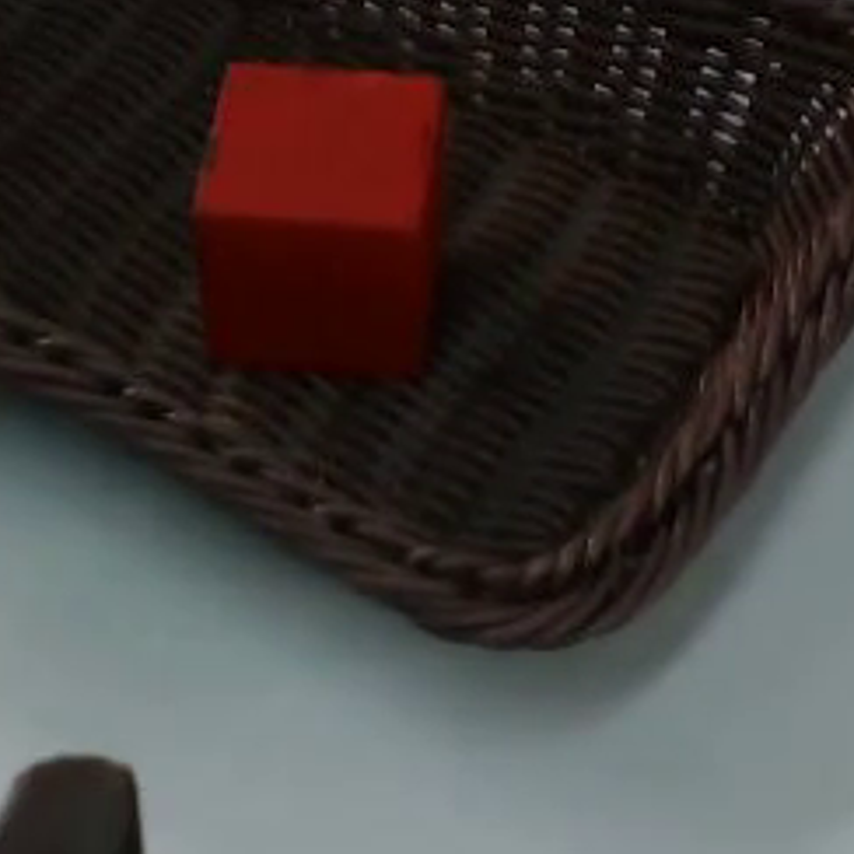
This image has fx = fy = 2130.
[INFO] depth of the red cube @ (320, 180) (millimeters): 458
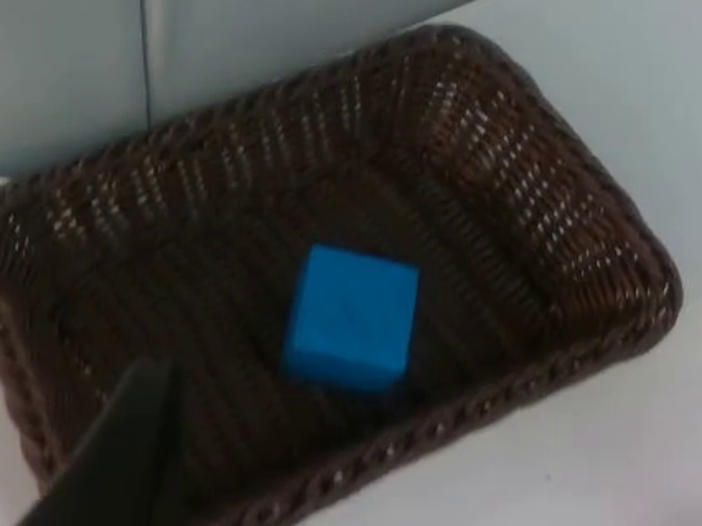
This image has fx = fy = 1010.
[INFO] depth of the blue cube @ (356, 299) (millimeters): 444
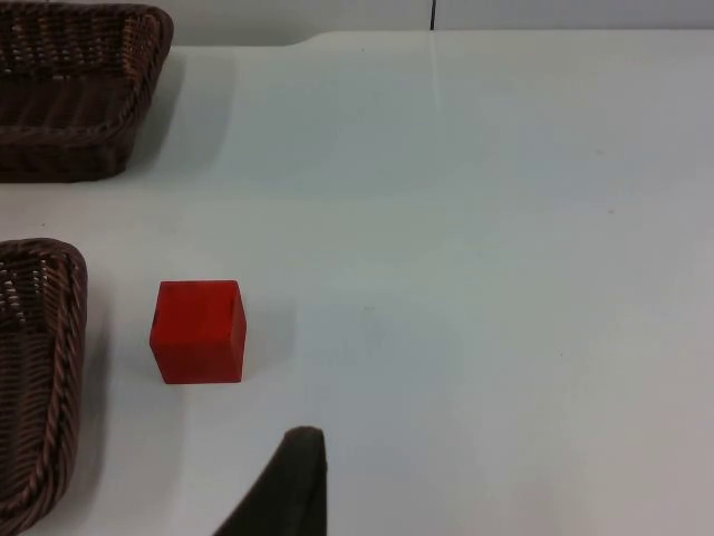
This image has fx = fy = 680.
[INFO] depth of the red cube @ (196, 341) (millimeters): 402
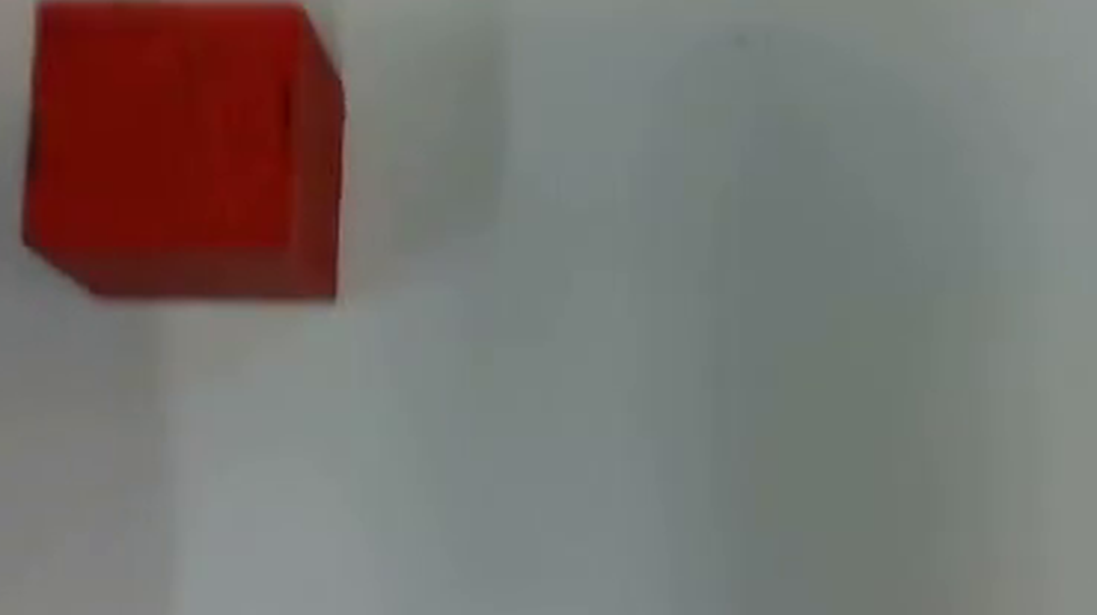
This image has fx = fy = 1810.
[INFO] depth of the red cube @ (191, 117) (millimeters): 327
